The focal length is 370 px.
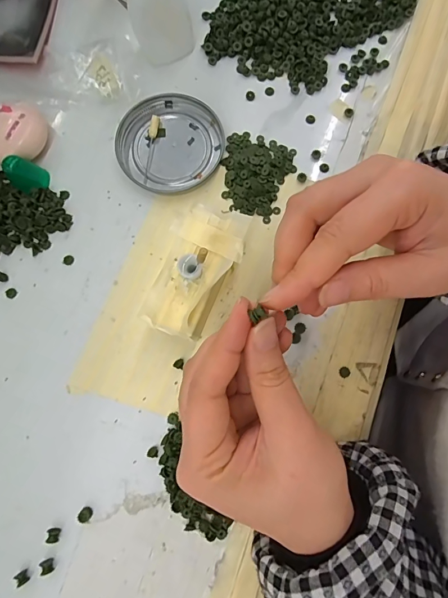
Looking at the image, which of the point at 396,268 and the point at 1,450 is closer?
the point at 396,268

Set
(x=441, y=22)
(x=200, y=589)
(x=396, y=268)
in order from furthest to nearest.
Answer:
1. (x=441, y=22)
2. (x=200, y=589)
3. (x=396, y=268)

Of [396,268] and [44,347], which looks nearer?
[396,268]

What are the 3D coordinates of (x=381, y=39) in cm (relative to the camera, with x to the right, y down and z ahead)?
(12.9, -21.2, 28.7)

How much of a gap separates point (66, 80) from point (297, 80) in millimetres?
182

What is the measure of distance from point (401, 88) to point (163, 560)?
0.375m

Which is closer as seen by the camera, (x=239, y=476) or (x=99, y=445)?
(x=239, y=476)

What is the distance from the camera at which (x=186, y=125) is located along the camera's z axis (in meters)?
0.287

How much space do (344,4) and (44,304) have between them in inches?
13.26

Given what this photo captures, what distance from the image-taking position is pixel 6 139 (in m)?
0.271

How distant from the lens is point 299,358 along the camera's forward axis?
0.842 feet

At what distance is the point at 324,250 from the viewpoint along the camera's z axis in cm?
15.7

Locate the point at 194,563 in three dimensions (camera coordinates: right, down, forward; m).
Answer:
(-0.017, 0.164, 0.244)

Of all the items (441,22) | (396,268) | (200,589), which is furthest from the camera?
(441,22)

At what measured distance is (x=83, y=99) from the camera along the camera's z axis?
284mm

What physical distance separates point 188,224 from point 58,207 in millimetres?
106

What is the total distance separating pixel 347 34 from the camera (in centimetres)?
28.6

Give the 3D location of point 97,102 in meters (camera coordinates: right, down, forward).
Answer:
(-0.094, -0.148, 0.283)

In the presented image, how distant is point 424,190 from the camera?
15.3 centimetres

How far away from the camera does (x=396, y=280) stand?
16.4 centimetres

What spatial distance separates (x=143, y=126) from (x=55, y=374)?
192 millimetres

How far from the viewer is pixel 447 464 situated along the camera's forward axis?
0.213 meters

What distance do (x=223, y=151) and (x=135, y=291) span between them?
125 mm
